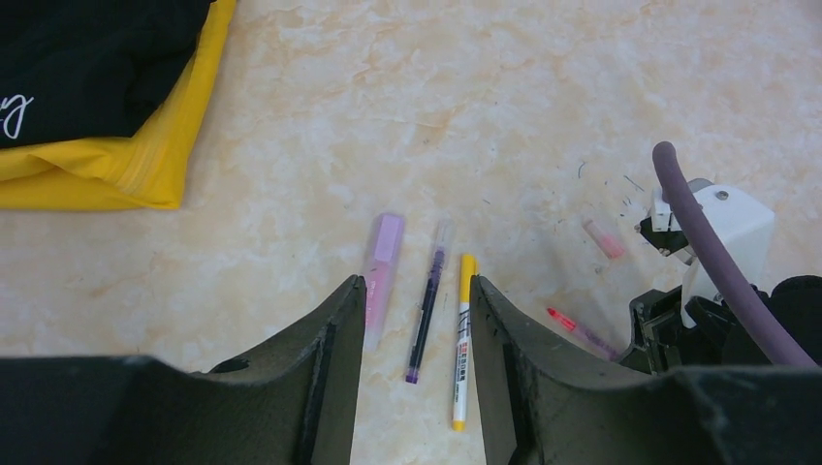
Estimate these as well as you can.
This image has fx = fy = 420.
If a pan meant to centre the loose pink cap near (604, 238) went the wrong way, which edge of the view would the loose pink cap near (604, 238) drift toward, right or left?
right

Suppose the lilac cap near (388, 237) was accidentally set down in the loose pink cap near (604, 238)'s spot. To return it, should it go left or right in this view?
left

